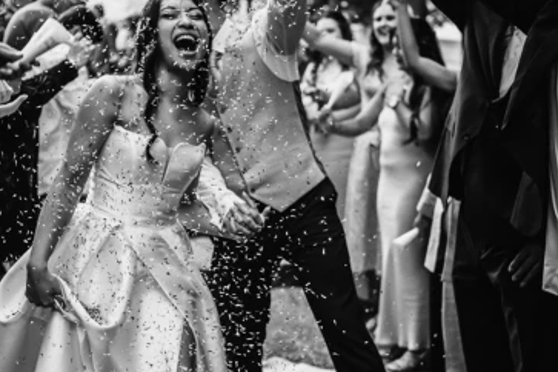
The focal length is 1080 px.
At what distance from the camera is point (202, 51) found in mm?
4398

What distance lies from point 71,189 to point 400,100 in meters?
3.40

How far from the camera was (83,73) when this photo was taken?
7.60 m

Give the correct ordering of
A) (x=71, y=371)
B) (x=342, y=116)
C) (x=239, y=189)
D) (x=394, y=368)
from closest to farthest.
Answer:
1. (x=71, y=371)
2. (x=239, y=189)
3. (x=394, y=368)
4. (x=342, y=116)

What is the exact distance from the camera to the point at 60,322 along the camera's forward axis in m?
4.07

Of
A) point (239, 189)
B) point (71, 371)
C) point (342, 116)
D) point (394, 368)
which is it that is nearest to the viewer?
point (71, 371)

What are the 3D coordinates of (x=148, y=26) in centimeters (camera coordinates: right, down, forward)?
(-53, -65, 441)

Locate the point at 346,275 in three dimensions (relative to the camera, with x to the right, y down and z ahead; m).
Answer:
(0.29, 0.39, 4.67)

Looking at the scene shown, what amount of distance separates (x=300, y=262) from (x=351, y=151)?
16.0ft

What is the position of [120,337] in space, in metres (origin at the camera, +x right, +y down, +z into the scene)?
(-0.60, 0.57, 4.05)

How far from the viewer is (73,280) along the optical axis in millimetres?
4167

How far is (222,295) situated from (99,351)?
1.22 m

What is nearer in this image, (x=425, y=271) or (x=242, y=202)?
(x=242, y=202)

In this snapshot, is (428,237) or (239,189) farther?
(428,237)

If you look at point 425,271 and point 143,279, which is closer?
point 143,279

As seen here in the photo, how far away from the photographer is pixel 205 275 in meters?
5.18

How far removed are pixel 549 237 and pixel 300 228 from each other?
1158 millimetres

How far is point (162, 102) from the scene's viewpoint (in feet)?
14.5

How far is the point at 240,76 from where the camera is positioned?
16.1 ft

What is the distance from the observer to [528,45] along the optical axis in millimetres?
4026

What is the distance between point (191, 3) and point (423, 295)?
11.1ft

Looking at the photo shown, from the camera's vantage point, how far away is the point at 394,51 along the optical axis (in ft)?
24.6

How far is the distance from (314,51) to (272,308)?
2249 millimetres
